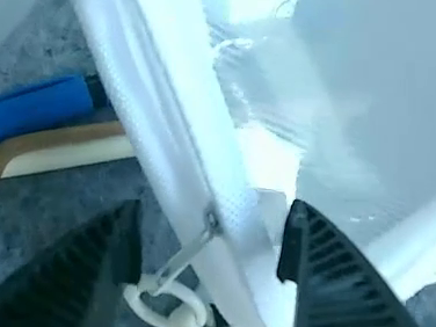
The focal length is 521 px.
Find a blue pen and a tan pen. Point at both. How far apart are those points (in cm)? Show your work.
Blue pen: at (27, 111), depth ≈ 16.1 cm
Tan pen: at (49, 153), depth ≈ 15.9 cm
Offset in the image plane ≈ 1.5 cm
Depth offset = 16.1 - 15.9 = 0.2 cm
Straight-line distance = √(offset in the image plane² + depth offset²) = √(1.5² + 0.2²) = 1.5 cm
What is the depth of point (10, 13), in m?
0.078
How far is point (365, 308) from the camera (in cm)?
8.9
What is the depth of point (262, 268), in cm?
12.2
